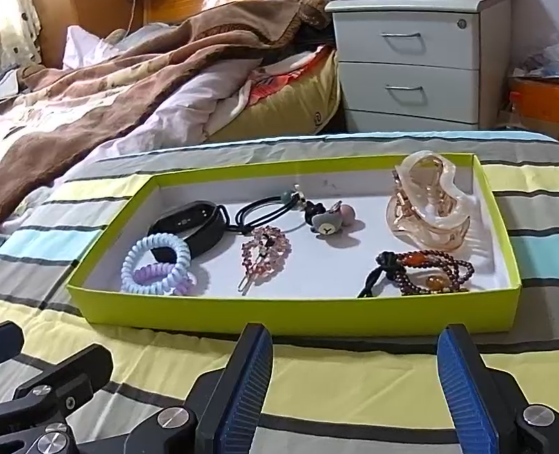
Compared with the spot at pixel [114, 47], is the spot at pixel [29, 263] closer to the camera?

yes

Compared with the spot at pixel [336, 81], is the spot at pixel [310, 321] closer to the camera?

yes

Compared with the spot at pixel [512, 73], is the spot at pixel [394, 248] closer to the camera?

yes

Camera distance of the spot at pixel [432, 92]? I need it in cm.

96.4 cm

